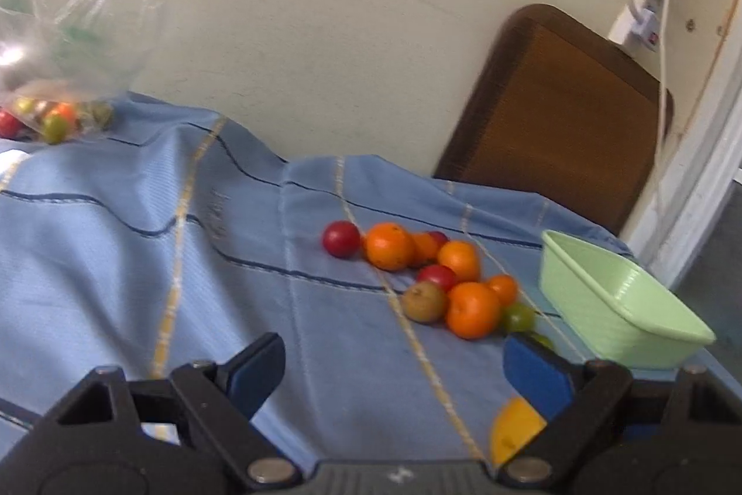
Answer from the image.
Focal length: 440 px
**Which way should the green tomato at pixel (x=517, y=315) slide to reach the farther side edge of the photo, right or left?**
Left

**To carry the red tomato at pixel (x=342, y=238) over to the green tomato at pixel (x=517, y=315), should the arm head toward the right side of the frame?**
Yes

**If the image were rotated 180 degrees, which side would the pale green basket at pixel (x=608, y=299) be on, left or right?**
Left

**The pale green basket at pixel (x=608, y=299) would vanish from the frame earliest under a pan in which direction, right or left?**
Left

